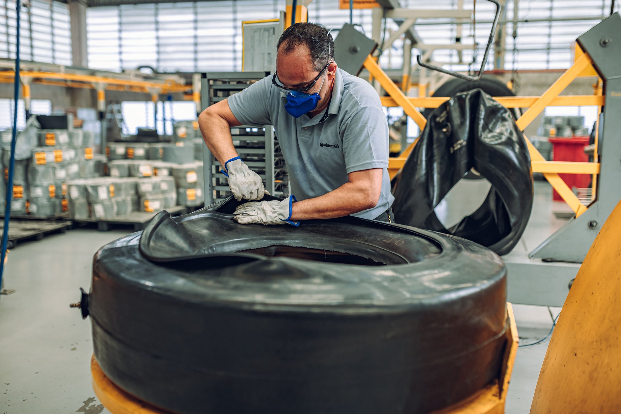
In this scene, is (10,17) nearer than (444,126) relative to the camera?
No

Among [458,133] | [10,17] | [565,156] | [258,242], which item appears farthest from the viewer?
[10,17]

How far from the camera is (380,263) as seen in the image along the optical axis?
4.44 ft

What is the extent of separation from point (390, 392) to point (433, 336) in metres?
0.13

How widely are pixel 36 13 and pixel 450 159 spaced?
1733cm

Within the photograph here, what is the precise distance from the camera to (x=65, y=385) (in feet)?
7.32

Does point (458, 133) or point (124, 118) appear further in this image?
point (124, 118)

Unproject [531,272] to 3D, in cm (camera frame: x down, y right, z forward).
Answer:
(37, 125, 267)

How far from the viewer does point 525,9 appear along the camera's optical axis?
1445 centimetres

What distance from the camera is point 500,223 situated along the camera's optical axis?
9.02 ft

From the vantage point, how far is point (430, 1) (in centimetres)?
1509

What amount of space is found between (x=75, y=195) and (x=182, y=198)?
136 centimetres

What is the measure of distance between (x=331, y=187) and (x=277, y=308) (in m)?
1.10

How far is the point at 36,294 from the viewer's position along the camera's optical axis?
136 inches

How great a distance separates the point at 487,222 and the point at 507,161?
52cm

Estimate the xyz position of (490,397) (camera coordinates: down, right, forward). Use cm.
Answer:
(40, 38, 99)

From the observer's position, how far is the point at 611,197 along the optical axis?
8.79ft

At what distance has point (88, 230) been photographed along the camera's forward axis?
564cm

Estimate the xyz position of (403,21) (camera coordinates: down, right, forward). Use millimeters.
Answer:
(-3089, 1542, 7855)

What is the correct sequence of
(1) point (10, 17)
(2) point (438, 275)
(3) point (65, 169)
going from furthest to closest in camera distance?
(1) point (10, 17) → (3) point (65, 169) → (2) point (438, 275)

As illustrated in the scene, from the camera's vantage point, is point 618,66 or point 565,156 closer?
point 618,66

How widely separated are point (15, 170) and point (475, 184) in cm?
843

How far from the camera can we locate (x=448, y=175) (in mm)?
2621
